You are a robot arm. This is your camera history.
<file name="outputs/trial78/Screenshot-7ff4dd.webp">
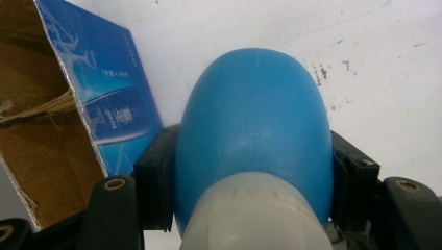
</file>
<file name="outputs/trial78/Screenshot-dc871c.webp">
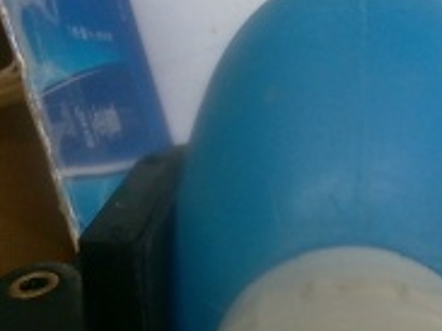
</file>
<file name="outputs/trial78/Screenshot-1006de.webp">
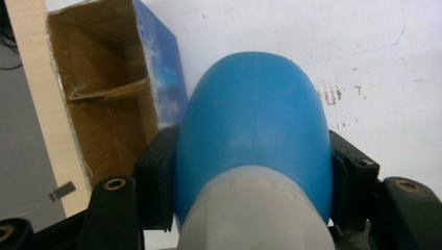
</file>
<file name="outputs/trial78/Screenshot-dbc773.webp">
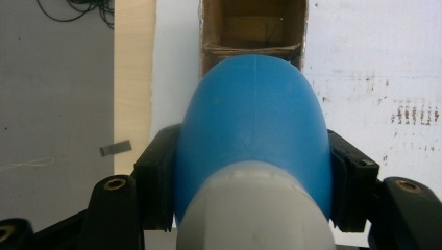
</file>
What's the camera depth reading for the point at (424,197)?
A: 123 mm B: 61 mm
B
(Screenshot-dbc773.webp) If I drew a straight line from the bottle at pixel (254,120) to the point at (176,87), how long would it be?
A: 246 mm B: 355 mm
B
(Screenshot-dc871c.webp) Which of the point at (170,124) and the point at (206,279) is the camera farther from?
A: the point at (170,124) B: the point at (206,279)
A
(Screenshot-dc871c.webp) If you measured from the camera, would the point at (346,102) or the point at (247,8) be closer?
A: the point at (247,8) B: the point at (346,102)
B
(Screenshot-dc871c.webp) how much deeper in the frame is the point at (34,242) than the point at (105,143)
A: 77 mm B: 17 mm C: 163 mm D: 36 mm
A
